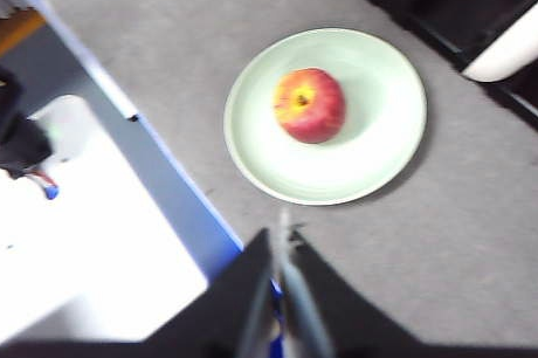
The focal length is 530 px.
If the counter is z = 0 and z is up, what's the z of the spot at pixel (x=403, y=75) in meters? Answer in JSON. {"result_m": 0.017}
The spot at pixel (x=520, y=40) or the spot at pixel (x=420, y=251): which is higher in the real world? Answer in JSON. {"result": "spot at pixel (x=520, y=40)"}
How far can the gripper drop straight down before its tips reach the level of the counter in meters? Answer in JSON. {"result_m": 0.362}
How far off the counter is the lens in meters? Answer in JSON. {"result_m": 0.492}
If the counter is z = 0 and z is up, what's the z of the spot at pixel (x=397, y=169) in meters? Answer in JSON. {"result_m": 0.021}
